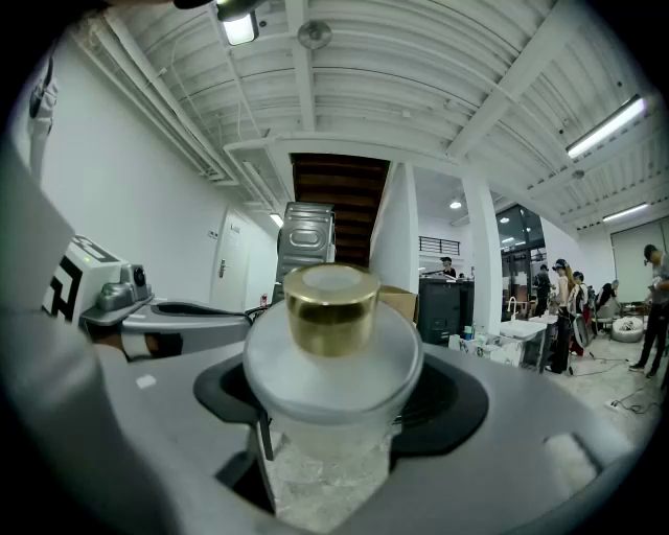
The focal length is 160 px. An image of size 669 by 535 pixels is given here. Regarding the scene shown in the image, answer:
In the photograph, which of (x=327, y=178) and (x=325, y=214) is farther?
(x=327, y=178)

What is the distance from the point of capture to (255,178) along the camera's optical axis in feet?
6.75

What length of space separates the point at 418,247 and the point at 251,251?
11.262 ft

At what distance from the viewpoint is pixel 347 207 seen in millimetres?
2324

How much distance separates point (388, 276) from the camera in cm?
204.3

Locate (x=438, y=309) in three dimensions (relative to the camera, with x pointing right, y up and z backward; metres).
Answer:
(1.075, -0.474, -1.483)

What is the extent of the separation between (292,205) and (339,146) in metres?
0.82

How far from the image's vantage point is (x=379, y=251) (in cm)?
253.5

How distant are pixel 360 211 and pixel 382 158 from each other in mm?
932

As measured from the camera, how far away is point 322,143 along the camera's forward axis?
144.1 cm

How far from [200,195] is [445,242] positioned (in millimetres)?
8342

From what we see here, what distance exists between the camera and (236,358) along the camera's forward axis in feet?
0.22

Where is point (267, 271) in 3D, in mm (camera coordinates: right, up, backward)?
(-2026, -172, -4359)

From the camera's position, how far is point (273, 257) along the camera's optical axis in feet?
15.44

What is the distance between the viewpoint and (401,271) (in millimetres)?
1625

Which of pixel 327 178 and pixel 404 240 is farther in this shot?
pixel 327 178

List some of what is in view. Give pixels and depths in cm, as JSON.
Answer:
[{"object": "frosted bottle", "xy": [331, 351], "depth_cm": 6.5}]

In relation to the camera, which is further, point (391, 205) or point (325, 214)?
point (391, 205)
